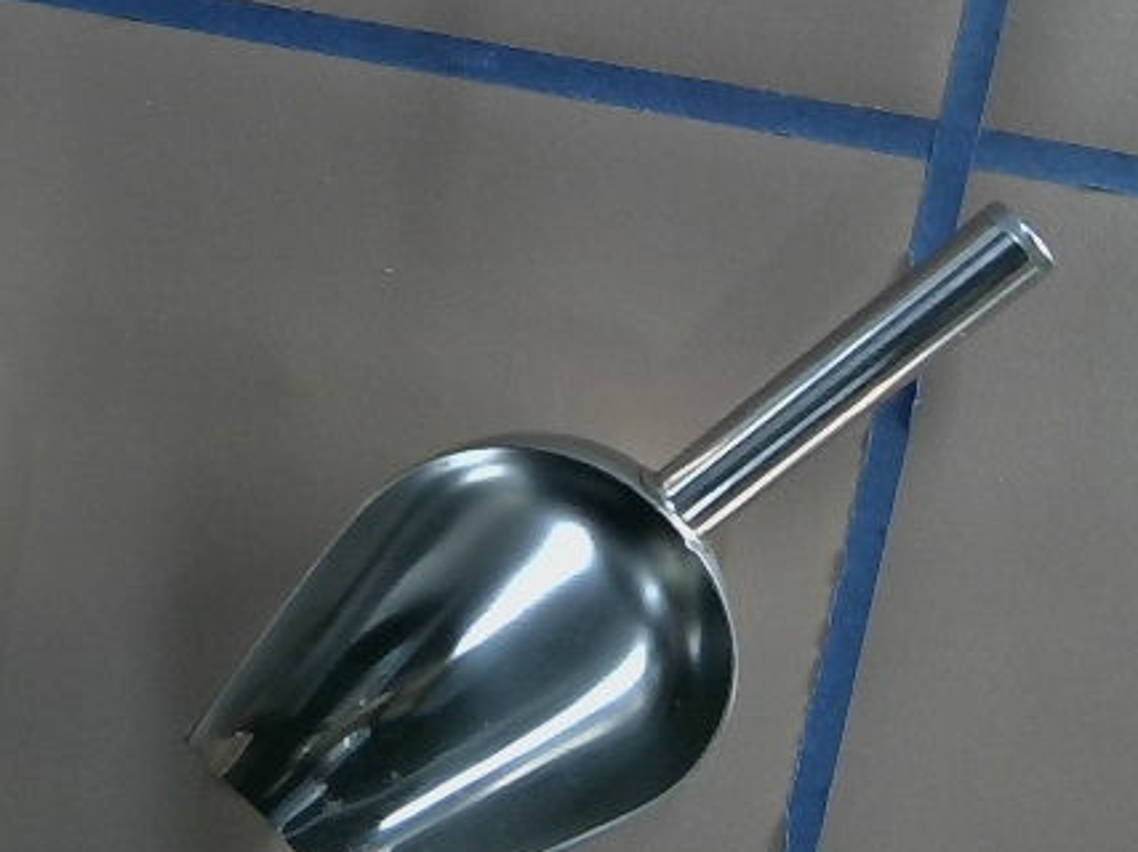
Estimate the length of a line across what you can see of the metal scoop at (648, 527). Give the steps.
Actual size ≈ 23.1 cm
Edges: (294, 848), (1002, 208)
Size in the image = √((1002 − 294)² + (848 − 208)²) = 954 px
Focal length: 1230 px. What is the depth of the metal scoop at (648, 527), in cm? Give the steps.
Distance from the camera = focal length × actual size / size in the image = 1230 × 23.1 / 954 = 29.8 cm
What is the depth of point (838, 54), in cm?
30.4
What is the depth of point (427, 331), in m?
0.319
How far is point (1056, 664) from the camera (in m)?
0.314
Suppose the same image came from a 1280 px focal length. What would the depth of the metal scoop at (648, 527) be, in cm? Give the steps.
Distance from the camera = focal length × actual size / size in the image = 1280 × 23.1 / 954 = 31.0 cm
